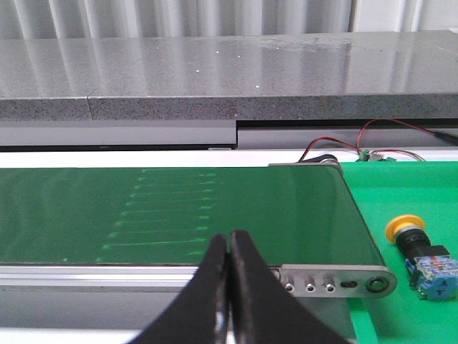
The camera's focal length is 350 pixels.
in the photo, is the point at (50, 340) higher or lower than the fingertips In the photo, the point at (50, 340) appears lower than the fingertips.
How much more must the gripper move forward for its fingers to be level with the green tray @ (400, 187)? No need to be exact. Around 13 in to go.
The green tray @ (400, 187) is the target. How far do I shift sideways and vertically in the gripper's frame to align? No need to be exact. It's 9 in to the right and 5 in down in the gripper's frame.
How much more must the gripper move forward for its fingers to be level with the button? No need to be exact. Still 7 in.
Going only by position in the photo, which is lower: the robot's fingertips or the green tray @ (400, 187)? In the photo, the robot's fingertips appear lower than the green tray @ (400, 187).
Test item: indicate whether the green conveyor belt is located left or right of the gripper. Left, that's it.
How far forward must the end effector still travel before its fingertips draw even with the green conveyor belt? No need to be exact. 7 in more.
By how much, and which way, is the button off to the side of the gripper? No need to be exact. Roughly 7 in to the right for the button.
